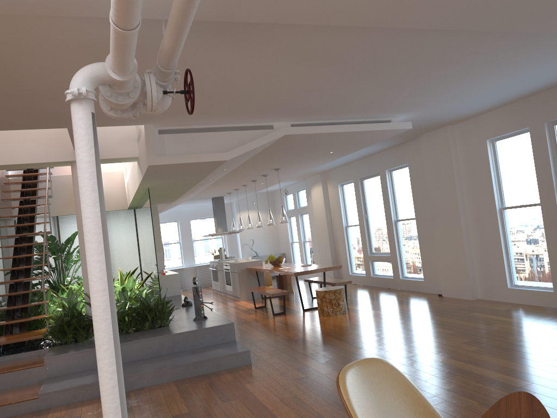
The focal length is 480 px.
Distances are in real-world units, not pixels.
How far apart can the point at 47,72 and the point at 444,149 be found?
5.96 metres

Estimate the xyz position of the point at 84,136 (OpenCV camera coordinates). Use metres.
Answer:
(-0.90, -0.33, 2.24)

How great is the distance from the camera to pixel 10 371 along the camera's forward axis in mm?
5004

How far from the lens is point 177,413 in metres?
4.00

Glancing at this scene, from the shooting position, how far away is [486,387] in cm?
371

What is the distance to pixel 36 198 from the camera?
27.3 ft

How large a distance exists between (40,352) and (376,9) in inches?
204

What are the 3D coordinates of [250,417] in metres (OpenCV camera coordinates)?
(-0.22, 1.60, 3.71)

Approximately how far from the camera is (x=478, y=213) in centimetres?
721

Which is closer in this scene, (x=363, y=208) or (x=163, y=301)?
(x=163, y=301)

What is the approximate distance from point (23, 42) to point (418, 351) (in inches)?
172

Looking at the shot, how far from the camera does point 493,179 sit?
22.6 feet

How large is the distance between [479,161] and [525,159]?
715mm

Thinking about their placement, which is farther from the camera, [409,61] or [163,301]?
[163,301]

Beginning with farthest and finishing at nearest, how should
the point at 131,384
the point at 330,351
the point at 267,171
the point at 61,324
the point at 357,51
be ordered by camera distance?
the point at 267,171, the point at 61,324, the point at 330,351, the point at 131,384, the point at 357,51

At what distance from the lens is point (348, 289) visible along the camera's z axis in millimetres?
10236

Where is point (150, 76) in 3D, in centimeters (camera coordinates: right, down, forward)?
(-70, -73, 266)

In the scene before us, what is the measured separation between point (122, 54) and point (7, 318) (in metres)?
5.51

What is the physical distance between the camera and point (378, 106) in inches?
224

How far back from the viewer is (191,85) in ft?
8.85

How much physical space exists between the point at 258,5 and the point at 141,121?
2.74m

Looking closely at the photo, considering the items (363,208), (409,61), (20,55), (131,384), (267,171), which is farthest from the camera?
(363,208)

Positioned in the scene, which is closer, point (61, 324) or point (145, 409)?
point (145, 409)
